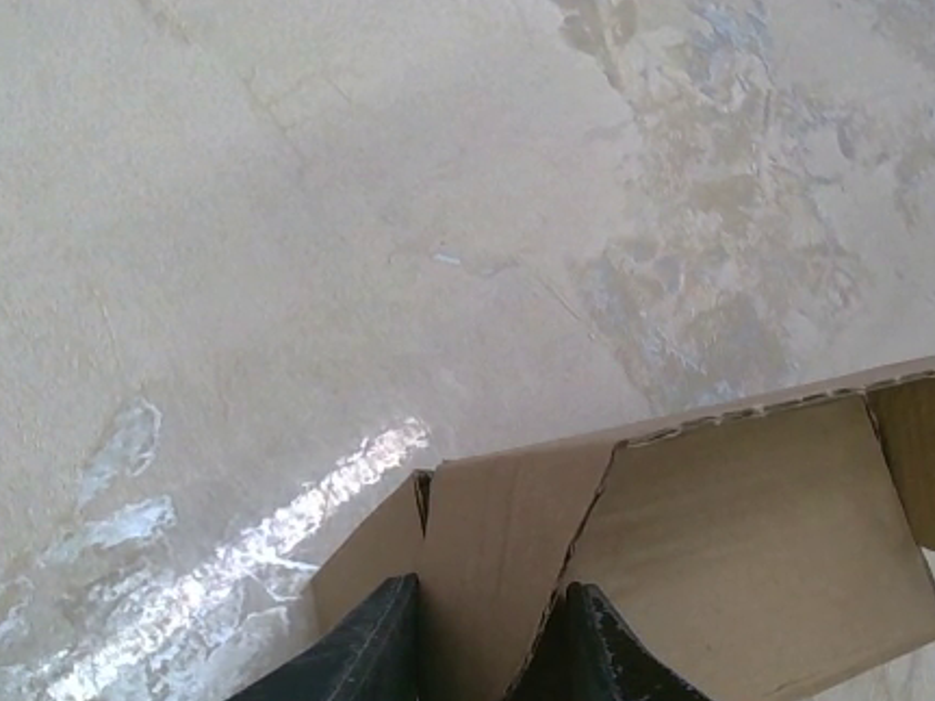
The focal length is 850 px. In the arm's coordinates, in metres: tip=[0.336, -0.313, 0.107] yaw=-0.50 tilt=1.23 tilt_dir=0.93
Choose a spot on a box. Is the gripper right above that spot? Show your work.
Box: at (753, 530)
Going straight down, the gripper lands at: (492, 602)
Offset right in the image ≈ 0.054 m
Offset up in the image ≈ 0.017 m
Image right, in the arm's axes = (cos(yaw), sin(yaw)) = (cos(-0.50), sin(-0.50)) = (0.878, -0.479)
Image up, in the arm's axes = (-sin(yaw), cos(yaw)) = (0.479, 0.878)
Move = offset right × image right + offset up × image up = 0.054 × (0.878, -0.479) + 0.017 × (0.479, 0.878) = (0.056, -0.011) m
Target = tip + move = (0.336, -0.313) + (0.056, -0.011) = (0.392, -0.324) m
Distance to move = √(0.056² + (-0.011)²) = 0.057 m
Lined up (within 0.02 m)? 0.057 ≥ 0.02, so no
